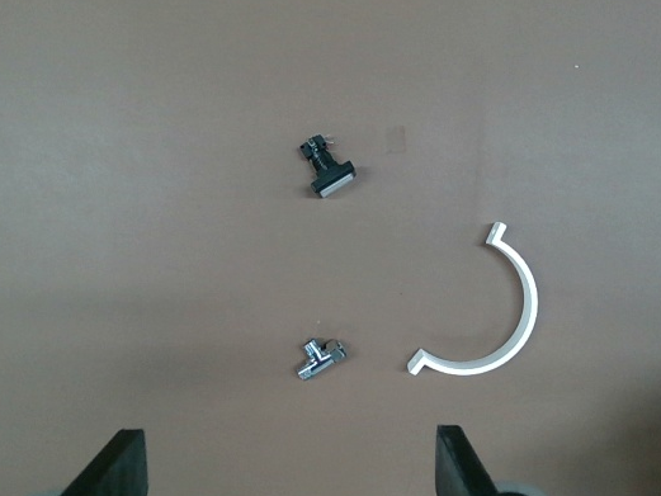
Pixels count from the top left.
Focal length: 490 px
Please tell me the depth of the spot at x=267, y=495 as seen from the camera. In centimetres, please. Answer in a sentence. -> The estimated depth of the spot at x=267, y=495 from the camera is 58.0 cm.
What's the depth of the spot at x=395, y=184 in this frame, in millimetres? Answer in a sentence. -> The camera sees the spot at x=395, y=184 at a depth of 553 mm.
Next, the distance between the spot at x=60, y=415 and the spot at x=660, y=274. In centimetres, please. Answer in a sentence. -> The Euclidean distance from the spot at x=60, y=415 to the spot at x=660, y=274 measures 71.6 cm.
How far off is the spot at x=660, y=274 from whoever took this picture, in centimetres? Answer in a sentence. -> The range from the camera to the spot at x=660, y=274 is 55.2 cm.
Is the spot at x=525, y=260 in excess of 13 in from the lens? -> yep
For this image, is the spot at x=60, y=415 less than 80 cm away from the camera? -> yep
